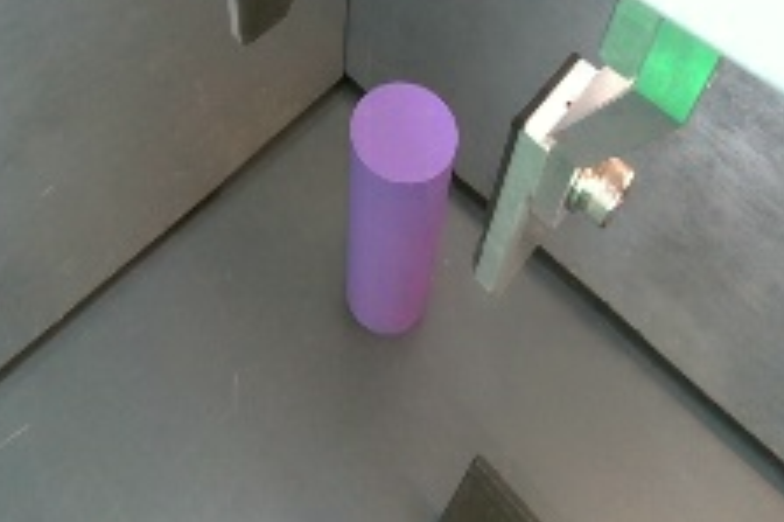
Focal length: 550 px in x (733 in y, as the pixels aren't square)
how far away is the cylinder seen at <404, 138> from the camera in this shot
Its depth is about 25.3 centimetres.
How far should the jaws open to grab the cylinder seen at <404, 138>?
About 4.5 centimetres, judging by the image.
